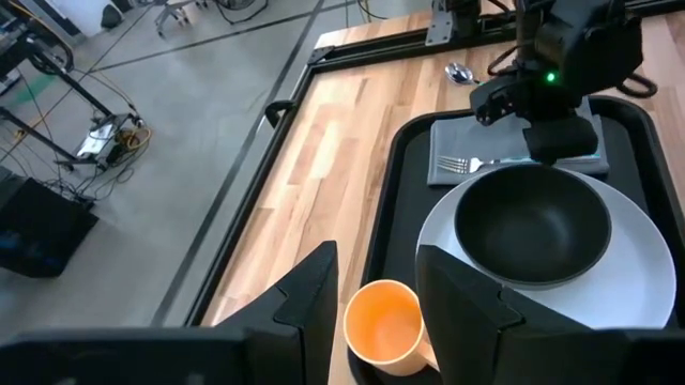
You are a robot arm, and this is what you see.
Q: Estimate the camera's range to the metal spoon bowl @ (458, 73). Measure in inches.
A: About 25.3 in from the camera.
Q: Judging from the image, how far is point (429, 188) from the metal spoon bowl @ (458, 73), in inches?
A: 10.0 in
Q: Report the depth difference of point (429, 188) with respect to point (289, 368). Measure in inches.
A: 19.2 in, approximately.
Q: State how much farther from the camera point (73, 95) is than point (71, 141). Measure in inches.
A: About 25.2 in.
Q: Point (374, 185) — depth, in inches?
A: That's 23.1 in.
Q: In three-dimensional space, how far apart are point (73, 95) and point (458, 301), in inches?
A: Straight line: 186.2 in.
